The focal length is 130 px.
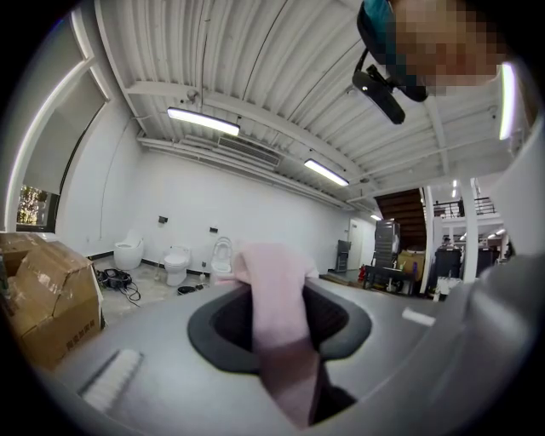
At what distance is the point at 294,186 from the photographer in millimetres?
3082

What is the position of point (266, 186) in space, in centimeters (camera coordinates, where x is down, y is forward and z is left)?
(-73.9, 317.5, 26.4)

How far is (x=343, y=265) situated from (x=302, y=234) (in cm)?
195.5

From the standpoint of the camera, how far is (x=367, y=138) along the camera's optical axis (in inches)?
62.68

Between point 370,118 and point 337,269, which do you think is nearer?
point 370,118

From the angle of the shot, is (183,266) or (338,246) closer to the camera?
(183,266)

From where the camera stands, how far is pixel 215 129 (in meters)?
1.994

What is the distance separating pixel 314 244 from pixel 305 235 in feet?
1.508

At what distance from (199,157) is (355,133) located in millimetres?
2870

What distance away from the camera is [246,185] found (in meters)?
2.965

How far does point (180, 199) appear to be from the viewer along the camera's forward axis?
2.315m

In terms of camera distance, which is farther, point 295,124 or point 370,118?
point 295,124

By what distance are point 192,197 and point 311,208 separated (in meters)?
3.139

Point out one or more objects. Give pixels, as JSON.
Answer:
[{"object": "cloth", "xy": [277, 316]}]

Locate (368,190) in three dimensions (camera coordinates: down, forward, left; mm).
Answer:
(-730, 3129, -2597)

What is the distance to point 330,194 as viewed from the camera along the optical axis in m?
3.989

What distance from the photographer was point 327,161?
247.1cm

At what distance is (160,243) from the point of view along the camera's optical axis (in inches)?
81.43
